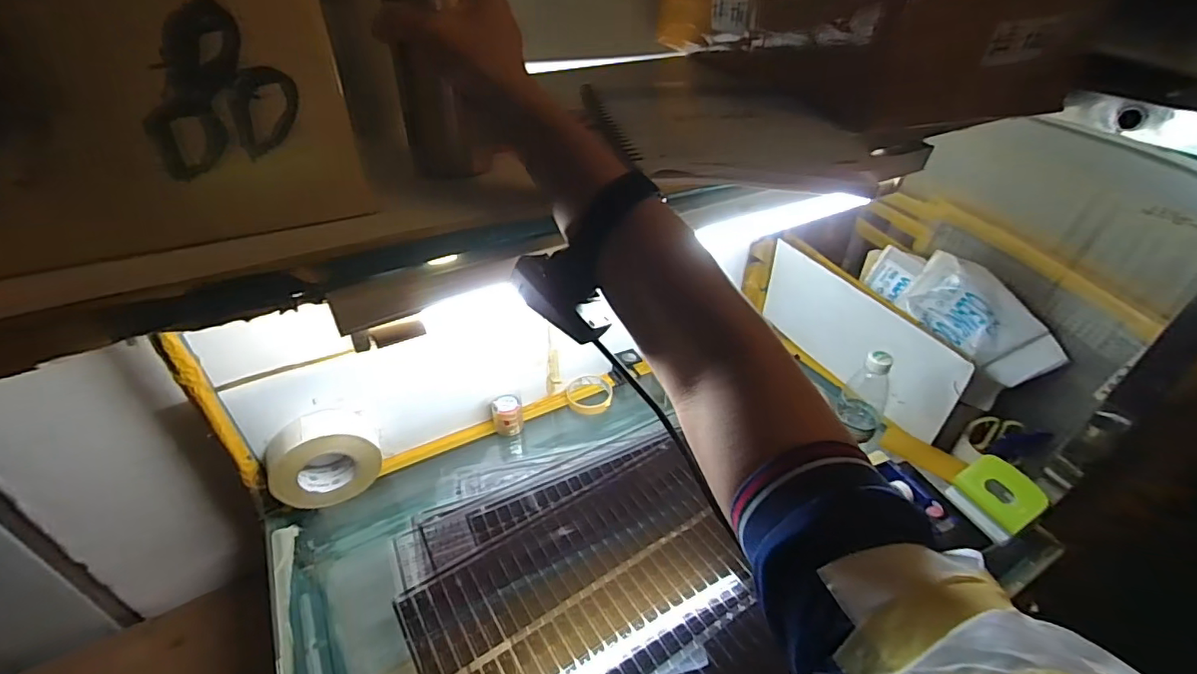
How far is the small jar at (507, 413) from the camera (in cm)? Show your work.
Edges: (507, 394), (507, 436)
Real size ≈ 7.3 cm
Size in the image = 436 − 394 = 42 px
Focal length ≈ 530 px
Distance from the camera = focal length × real size / size in the image = 530 × 7.3 / 42 = 92.1 cm
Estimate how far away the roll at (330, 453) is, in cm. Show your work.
Edges: (264, 458), (383, 458)
Real size ≈ 17.7 cm
Size in the image = 383 − 264 = 119 px
Distance from the camera = focal length × real size / size in the image = 530 × 17.7 / 119 = 78.8 cm
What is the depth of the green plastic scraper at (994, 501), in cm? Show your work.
Edges: (970, 463), (1033, 521)
Real size ≈ 12.6 cm
Size in the image = √((1033 − 970)² + (521 − 463)²) = 86 px
Distance from the camera = focal length × real size / size in the image = 530 × 12.6 / 86 = 77.7 cm
